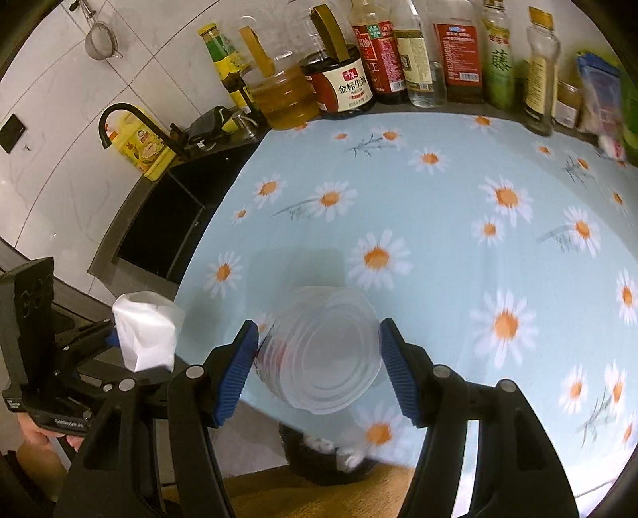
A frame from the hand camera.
the surface at (x=203, y=310) depth:
27 centimetres.
the surface at (x=243, y=390) farther than the surface at (x=361, y=451) by:
6 centimetres.
closest to lens, the surface at (x=162, y=104) or the surface at (x=332, y=285):
The surface at (x=332, y=285).
the surface at (x=155, y=164) depth from viewpoint:
57 centimetres.
the surface at (x=341, y=330) depth from viewpoint:
13 centimetres.
